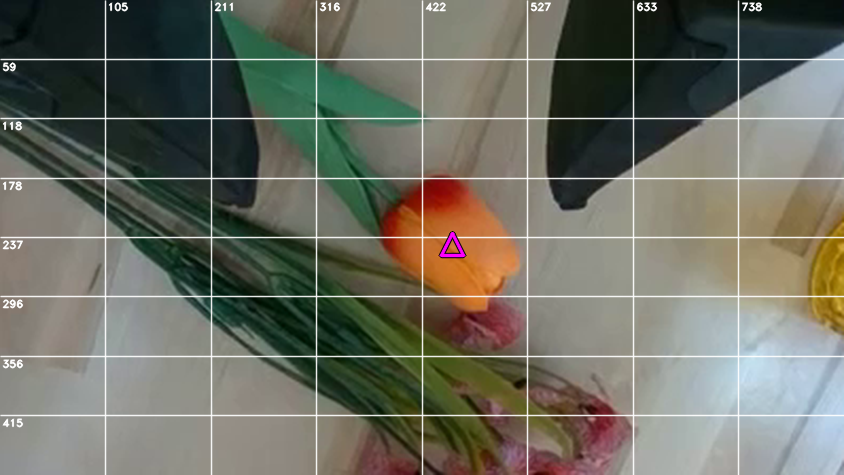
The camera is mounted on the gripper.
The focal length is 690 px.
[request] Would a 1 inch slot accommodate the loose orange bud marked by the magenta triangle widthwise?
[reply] no
